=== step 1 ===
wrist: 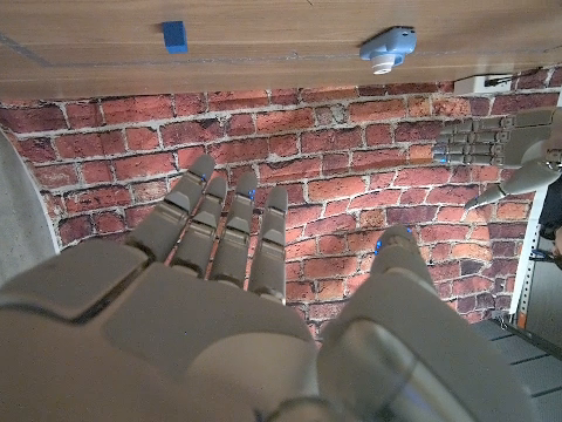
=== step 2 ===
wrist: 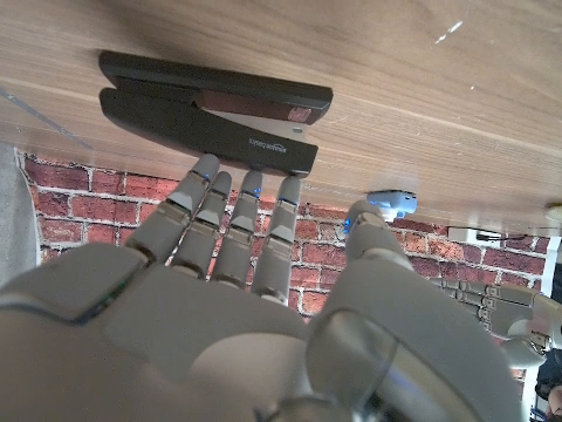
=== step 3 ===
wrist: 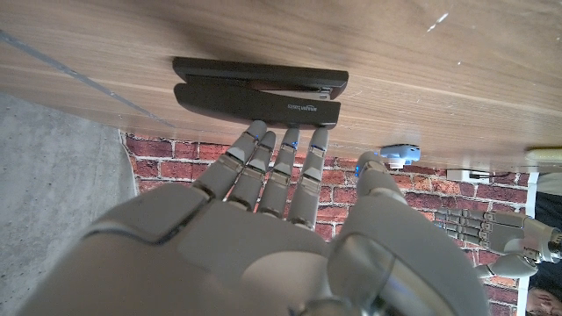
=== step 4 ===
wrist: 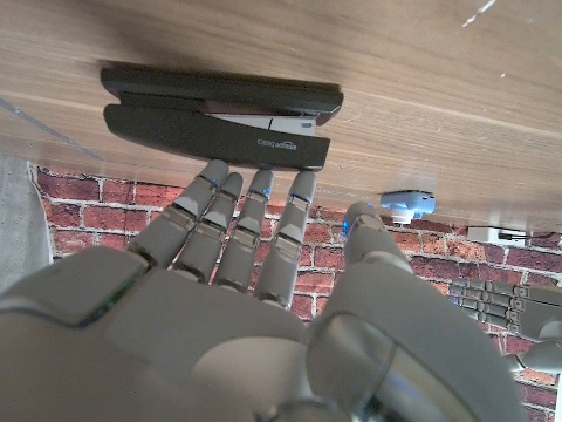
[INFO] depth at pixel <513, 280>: 100 centimetres
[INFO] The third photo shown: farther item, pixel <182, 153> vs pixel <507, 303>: pixel <507, 303>
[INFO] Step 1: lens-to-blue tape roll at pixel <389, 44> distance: 44 centimetres
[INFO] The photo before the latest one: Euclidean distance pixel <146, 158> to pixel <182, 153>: 13 centimetres
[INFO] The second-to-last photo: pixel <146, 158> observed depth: 75 centimetres
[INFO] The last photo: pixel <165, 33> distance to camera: 13 centimetres
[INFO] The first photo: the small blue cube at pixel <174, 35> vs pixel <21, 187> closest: the small blue cube at pixel <174, 35>
